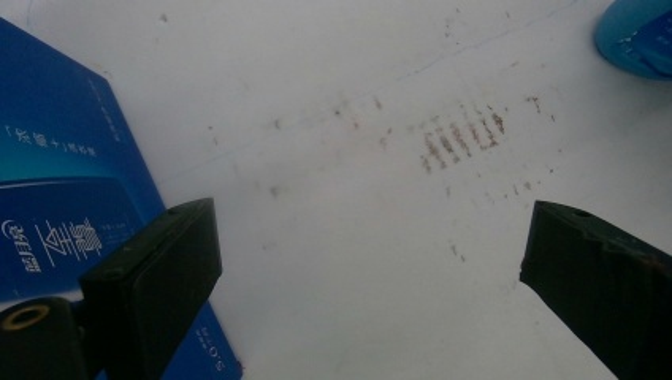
Comparing pixel (x=18, y=19) and pixel (x=103, y=284), the smaller distance from the camera belongs to pixel (x=103, y=284).
Pixel (x=230, y=152) is at a depth of twenty-six centimetres.
The estimated depth of pixel (x=381, y=46) from the camera is twenty-seven centimetres.
From the viewpoint of this photo, pixel (x=406, y=113) is twenty-seven centimetres away.
Relative to the camera, pixel (x=482, y=219) sits at a depth of twenty-seven centimetres.
